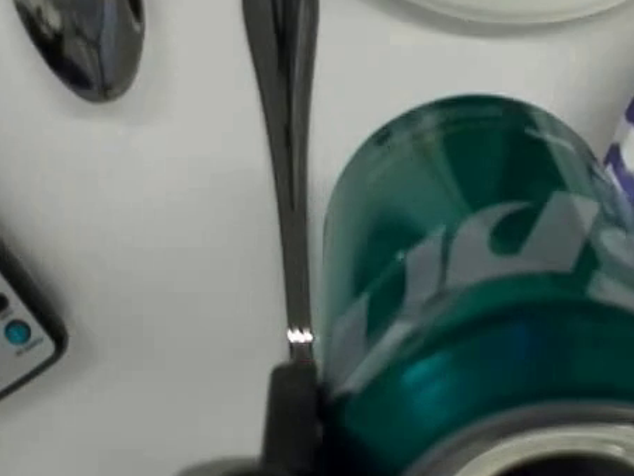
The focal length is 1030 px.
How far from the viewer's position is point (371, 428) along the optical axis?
5.23 inches

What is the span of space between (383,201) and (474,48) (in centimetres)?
14.6

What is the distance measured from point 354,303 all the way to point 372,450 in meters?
0.030

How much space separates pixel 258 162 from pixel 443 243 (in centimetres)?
16.7

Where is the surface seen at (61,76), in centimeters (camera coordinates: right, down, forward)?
(-7.1, -4.5, 29.1)

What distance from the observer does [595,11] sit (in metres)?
0.297

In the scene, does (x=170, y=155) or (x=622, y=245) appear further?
(x=170, y=155)

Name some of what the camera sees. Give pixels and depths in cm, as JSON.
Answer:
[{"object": "green can", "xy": [507, 261], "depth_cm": 14.2}]

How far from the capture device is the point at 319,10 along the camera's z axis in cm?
30.0

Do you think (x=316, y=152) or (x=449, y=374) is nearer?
(x=449, y=374)

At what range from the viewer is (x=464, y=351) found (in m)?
0.130

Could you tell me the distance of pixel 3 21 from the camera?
0.982ft

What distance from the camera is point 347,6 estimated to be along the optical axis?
0.301 meters

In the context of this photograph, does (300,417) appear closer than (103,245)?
Yes

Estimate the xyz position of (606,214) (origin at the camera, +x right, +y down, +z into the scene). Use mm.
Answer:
(45, -4, 159)

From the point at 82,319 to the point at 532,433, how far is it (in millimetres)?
226

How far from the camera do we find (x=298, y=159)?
12.17 inches

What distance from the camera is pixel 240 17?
30.1 centimetres
